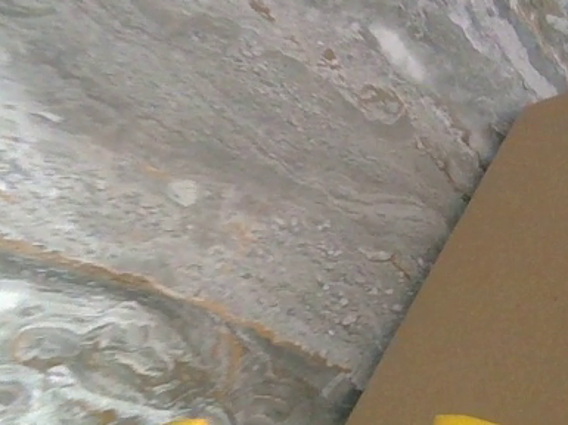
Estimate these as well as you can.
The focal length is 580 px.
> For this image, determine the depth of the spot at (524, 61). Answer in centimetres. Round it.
Roughly 28 cm.
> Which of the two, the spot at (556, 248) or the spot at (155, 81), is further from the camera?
The spot at (155, 81), I'd say.
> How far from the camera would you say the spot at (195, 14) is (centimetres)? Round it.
About 23 cm from the camera.
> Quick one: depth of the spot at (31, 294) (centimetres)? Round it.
Estimated at 20 cm.
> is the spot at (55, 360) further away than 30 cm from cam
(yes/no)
No
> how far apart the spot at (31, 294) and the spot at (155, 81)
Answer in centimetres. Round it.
9 cm or so.
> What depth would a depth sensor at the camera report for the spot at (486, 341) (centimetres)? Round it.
About 18 cm from the camera.
